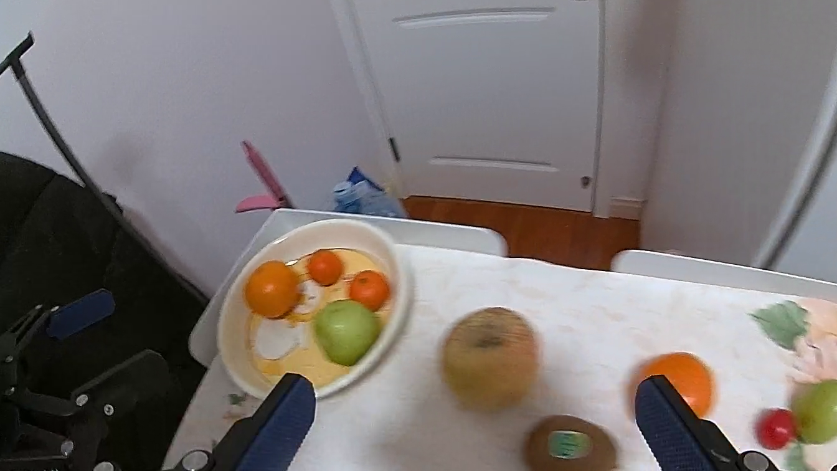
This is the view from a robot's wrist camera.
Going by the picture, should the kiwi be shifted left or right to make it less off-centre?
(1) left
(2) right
(1) left
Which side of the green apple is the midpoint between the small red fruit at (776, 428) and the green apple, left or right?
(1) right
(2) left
(1) right
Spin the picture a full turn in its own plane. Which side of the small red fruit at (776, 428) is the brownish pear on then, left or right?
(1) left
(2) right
(1) left
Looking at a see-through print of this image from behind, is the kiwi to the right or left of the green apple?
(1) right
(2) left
(2) left
